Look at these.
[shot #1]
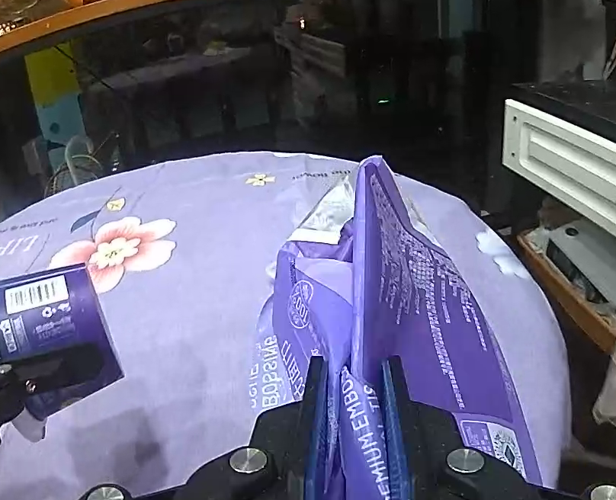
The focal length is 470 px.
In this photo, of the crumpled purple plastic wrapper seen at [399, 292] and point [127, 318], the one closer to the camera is the crumpled purple plastic wrapper seen at [399, 292].
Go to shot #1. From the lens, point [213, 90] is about 1783 mm away.
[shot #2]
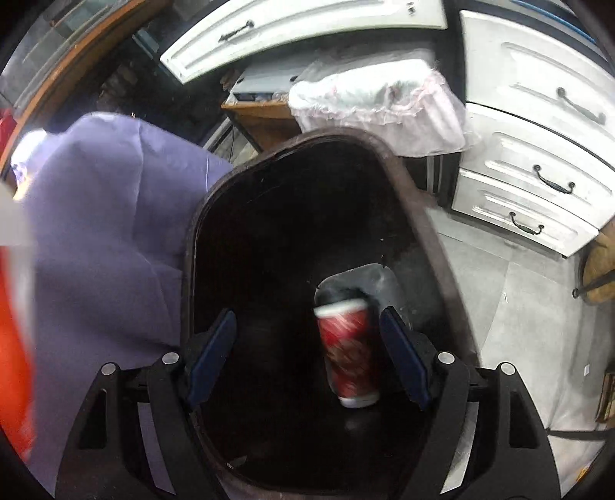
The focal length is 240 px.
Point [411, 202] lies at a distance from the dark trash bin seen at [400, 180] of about 19 mm.
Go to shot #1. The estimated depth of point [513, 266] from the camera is 373 mm.
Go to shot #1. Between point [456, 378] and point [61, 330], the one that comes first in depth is point [456, 378].
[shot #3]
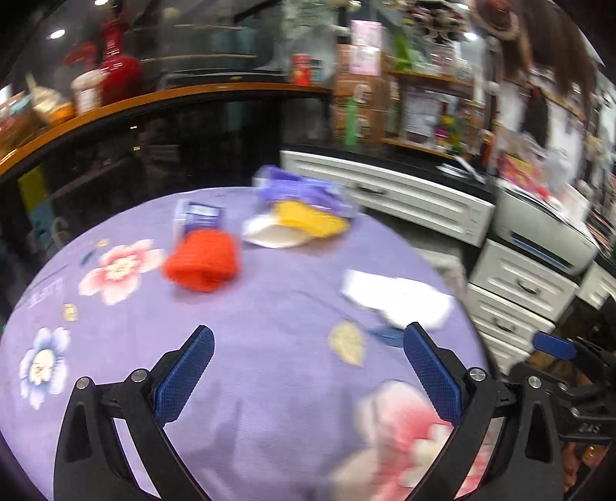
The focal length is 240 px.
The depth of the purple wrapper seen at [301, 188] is 332 mm.
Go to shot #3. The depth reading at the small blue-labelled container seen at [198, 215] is 266 mm.
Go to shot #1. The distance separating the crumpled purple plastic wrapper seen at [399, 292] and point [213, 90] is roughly 1820 mm.
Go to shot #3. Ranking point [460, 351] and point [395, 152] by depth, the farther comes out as point [395, 152].
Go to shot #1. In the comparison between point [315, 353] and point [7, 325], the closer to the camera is point [315, 353].
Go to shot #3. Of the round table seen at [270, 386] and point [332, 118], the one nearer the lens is the round table seen at [270, 386].
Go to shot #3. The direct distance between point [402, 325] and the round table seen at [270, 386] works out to 132 mm.
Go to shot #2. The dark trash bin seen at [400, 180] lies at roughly 150 mm from the camera.
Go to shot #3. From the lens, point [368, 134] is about 884 mm away.
